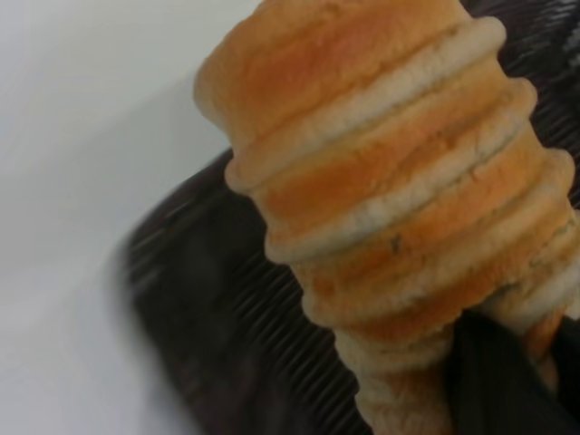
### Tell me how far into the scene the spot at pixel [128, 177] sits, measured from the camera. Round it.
approx. 31 cm

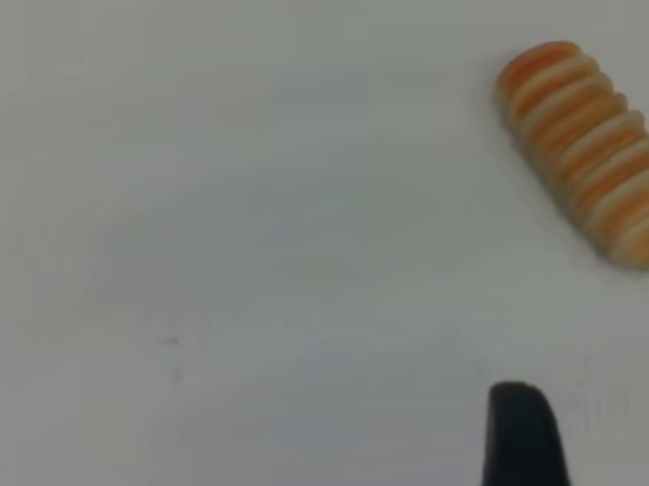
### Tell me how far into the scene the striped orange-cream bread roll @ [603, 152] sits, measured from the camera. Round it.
approx. 49 cm

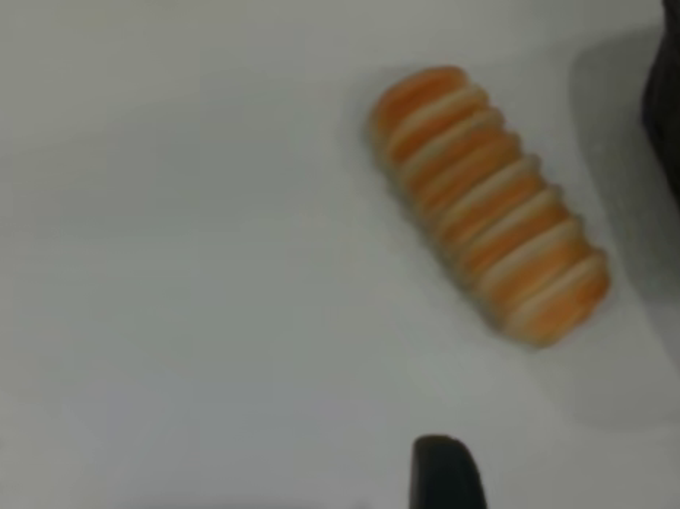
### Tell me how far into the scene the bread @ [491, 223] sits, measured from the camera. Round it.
approx. 42 cm

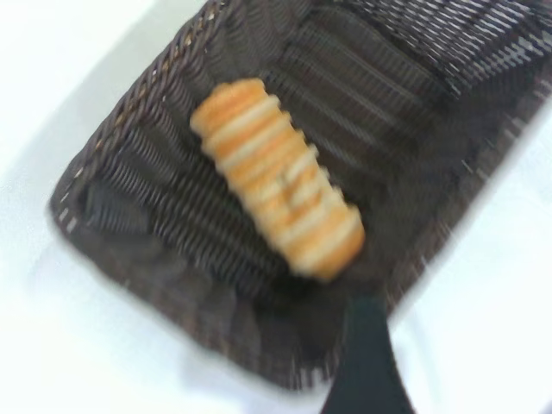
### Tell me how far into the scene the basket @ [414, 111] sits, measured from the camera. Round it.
approx. 43 cm

